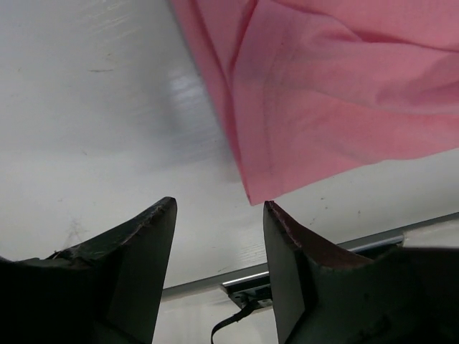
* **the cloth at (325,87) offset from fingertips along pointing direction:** 0.051 m.
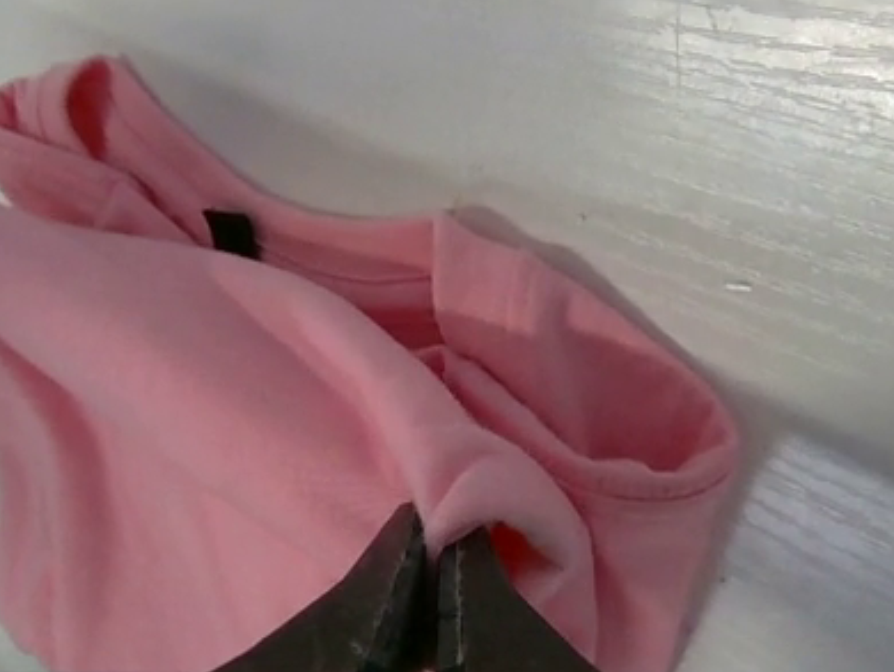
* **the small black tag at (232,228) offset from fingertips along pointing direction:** 0.097 m.
